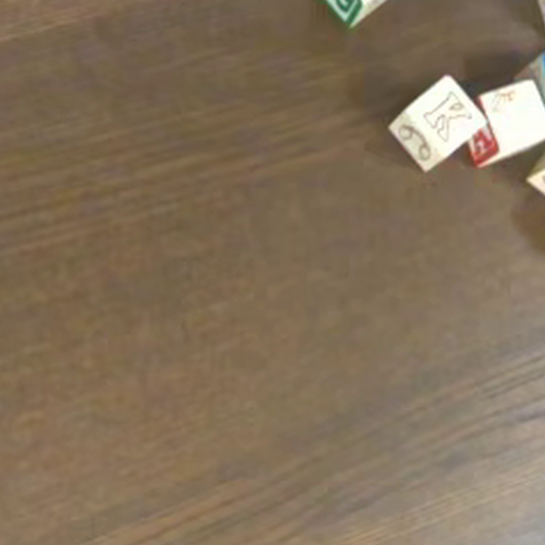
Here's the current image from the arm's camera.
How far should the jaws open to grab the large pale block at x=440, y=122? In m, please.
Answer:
Just about 0.036 m.
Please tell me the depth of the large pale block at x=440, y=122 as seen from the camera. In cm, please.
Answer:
35.8 cm from the camera.
